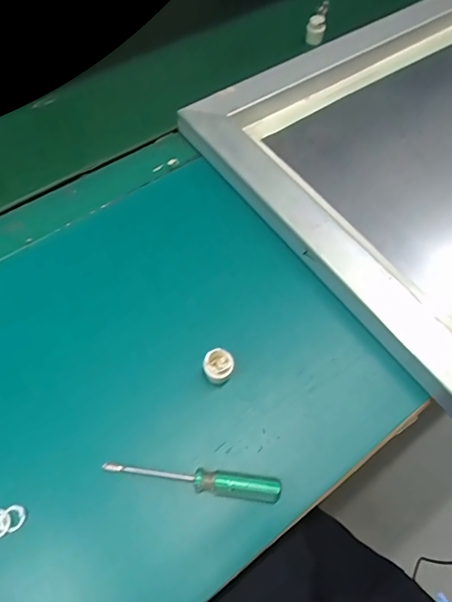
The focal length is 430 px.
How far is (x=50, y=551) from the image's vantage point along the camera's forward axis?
1.053 ft

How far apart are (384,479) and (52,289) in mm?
835

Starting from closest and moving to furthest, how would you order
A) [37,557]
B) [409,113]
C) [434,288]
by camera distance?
[37,557]
[409,113]
[434,288]

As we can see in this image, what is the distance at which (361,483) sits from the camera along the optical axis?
0.956m

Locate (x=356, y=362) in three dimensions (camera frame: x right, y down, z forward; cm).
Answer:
(11.1, 5.2, 36.3)

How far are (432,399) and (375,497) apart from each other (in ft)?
2.448

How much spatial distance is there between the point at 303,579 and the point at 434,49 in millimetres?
596

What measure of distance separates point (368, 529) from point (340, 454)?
0.729m

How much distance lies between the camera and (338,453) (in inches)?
15.24

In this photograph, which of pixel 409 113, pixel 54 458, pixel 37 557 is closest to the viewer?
pixel 37 557

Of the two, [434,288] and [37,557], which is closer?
[37,557]

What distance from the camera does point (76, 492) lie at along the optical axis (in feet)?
1.153

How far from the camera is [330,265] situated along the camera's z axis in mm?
345

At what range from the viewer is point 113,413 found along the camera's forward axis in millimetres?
382

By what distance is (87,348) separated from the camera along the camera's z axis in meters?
0.391

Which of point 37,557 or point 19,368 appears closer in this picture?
point 37,557

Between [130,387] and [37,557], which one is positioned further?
[130,387]

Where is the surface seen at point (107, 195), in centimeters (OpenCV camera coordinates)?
(-11.3, -10.1, 40.9)

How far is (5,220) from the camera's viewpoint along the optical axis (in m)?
0.390

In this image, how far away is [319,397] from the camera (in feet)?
1.282

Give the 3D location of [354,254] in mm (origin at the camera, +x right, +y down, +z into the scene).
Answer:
(106, -38, 352)

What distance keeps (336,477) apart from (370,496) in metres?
0.670

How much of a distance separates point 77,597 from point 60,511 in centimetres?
6.1
